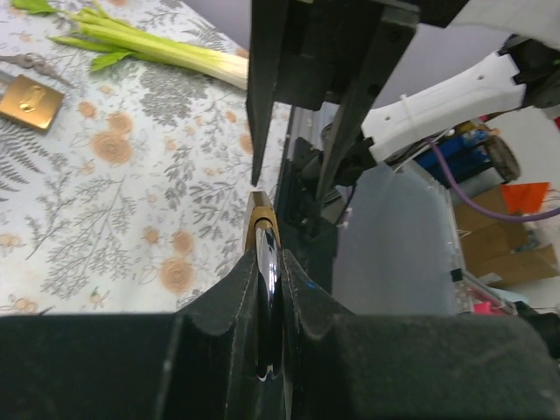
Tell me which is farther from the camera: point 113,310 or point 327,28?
point 113,310

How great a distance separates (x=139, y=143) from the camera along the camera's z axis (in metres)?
0.434

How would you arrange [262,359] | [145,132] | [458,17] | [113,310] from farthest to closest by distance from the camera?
[145,132], [113,310], [458,17], [262,359]

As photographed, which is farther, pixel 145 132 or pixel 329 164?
pixel 145 132

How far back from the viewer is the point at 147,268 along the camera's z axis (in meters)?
0.373

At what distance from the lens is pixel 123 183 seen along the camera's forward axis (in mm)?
398

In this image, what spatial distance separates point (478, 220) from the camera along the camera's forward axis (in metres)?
2.119

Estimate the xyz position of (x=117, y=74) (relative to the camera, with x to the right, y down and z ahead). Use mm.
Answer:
(-210, -187, 459)

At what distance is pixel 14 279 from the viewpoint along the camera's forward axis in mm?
297

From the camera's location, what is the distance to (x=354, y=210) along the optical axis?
672 mm

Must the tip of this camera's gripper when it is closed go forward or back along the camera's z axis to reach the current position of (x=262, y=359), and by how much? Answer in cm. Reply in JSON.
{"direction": "back", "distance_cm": 4.0}

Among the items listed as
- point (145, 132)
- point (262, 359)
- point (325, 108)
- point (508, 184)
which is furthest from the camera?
point (508, 184)

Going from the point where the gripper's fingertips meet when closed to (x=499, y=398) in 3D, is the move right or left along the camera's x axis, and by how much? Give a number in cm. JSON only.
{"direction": "right", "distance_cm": 2.1}

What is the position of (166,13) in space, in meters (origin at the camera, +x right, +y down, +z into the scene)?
(-0.181, -0.339, 0.577)

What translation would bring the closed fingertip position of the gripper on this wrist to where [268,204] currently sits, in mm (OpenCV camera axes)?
(-1, -22, 13)

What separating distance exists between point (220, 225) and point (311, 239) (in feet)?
0.539

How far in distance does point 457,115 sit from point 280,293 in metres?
0.437

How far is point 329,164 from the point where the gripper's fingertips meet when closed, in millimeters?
106

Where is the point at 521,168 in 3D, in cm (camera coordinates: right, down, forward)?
(174.2, -31.3, 237.4)

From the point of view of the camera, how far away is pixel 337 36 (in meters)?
0.211

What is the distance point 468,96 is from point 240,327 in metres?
0.470

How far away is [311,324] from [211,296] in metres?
0.032

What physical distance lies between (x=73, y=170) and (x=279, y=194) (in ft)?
0.966

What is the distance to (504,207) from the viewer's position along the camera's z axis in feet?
6.675

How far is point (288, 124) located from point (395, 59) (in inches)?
18.32

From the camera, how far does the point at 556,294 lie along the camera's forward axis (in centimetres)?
187.2

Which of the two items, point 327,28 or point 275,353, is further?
point 327,28
